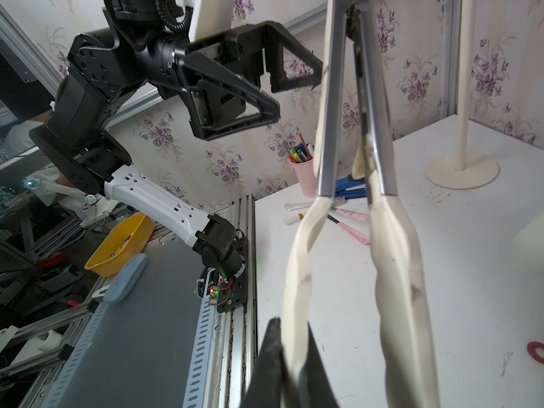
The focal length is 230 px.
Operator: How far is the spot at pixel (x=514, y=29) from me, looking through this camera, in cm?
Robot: Relative to the camera, the spot at pixel (x=514, y=29) sits at a depth of 47.5 centimeters.
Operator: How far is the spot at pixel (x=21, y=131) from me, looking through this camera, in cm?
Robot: Relative to the camera, the spot at pixel (x=21, y=131) sits at a depth of 72.0 centimeters.
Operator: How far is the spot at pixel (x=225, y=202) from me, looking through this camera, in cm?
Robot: Relative to the camera, the spot at pixel (x=225, y=202) sits at a depth of 86.0 centimeters.
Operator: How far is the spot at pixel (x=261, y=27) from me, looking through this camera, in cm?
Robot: Relative to the camera, the spot at pixel (x=261, y=27) sits at a depth of 24.1 centimeters.
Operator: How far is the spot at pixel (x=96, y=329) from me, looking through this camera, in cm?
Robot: Relative to the camera, the spot at pixel (x=96, y=329) sits at a depth of 65.5 centimeters.
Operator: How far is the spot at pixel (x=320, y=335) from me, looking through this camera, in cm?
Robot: Relative to the camera, the spot at pixel (x=320, y=335) sits at a depth of 39.3 centimeters.
